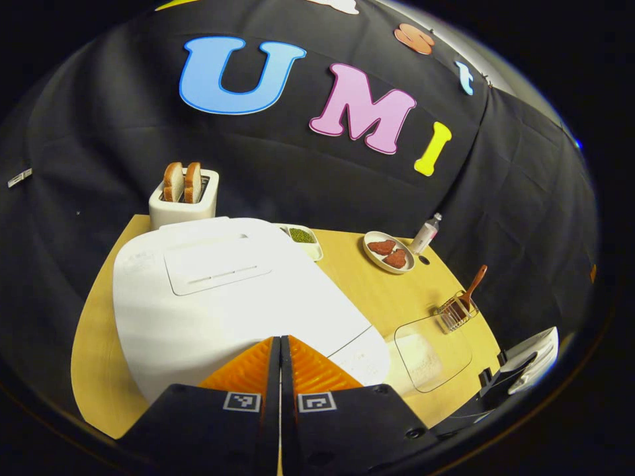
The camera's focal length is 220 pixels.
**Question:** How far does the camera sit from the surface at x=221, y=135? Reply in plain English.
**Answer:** The surface at x=221, y=135 sits about 0.458 meters away.

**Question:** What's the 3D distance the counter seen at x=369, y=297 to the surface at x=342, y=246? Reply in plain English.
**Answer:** My estimate is 0.229 meters.

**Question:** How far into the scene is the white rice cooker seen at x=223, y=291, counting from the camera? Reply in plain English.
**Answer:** Close to 0.168 meters.

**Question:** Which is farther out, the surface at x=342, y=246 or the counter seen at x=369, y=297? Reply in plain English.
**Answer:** Looks like the surface at x=342, y=246.

